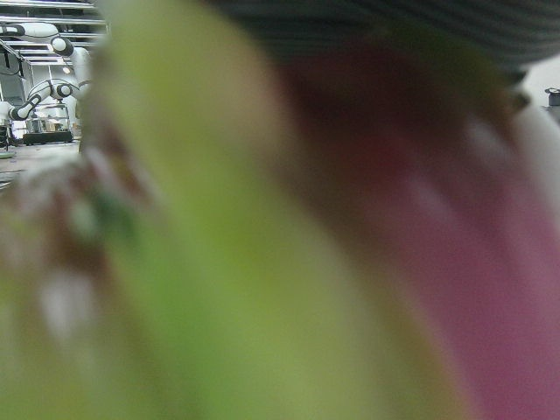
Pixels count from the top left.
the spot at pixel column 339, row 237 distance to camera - 3.7 in.
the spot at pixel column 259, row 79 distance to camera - 4.3 in.
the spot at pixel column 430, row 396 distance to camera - 3.2 in.
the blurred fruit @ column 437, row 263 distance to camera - 3.8 in.
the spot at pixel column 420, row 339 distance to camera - 3.4 in.
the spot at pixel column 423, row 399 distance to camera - 3.2 in.
